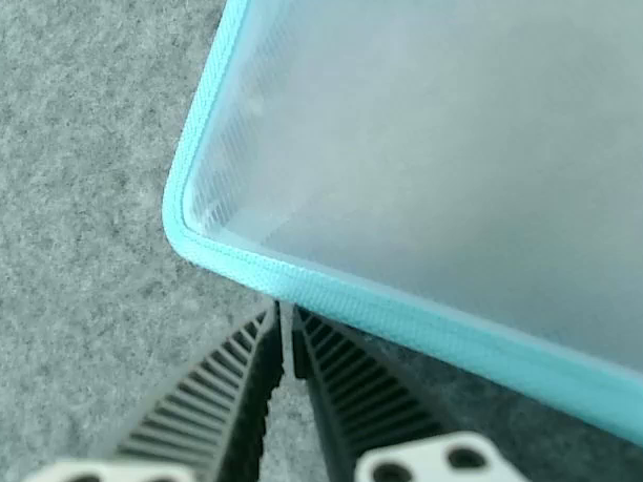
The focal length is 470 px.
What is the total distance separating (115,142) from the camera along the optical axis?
0.625ft

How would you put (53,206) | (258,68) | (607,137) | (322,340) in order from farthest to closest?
(53,206), (258,68), (607,137), (322,340)

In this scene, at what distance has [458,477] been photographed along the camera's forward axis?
68mm

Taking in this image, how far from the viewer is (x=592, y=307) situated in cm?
12.6

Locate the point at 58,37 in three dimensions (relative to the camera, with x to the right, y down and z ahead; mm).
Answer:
(-118, -91, 214)

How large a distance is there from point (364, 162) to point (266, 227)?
0.039 meters

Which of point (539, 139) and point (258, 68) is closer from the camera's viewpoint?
point (539, 139)

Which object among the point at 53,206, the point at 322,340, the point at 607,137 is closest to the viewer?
the point at 322,340

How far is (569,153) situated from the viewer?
0.446 feet

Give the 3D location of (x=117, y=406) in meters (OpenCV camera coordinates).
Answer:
(-0.071, 0.058, 0.166)

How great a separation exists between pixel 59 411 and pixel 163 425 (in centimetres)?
11.6

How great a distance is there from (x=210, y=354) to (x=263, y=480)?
6.6 centimetres

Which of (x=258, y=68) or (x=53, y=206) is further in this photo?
(x=53, y=206)

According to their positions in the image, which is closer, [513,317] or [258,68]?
[513,317]

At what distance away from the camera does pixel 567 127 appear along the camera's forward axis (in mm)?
137

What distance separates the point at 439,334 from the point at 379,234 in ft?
0.128

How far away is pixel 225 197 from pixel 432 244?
2.80 inches

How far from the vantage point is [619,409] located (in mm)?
110

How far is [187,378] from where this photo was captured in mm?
95

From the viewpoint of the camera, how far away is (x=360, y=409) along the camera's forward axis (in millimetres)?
89

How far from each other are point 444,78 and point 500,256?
0.197ft

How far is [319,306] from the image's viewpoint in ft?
0.435

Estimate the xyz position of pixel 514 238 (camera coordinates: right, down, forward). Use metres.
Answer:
(0.055, -0.001, 0.136)
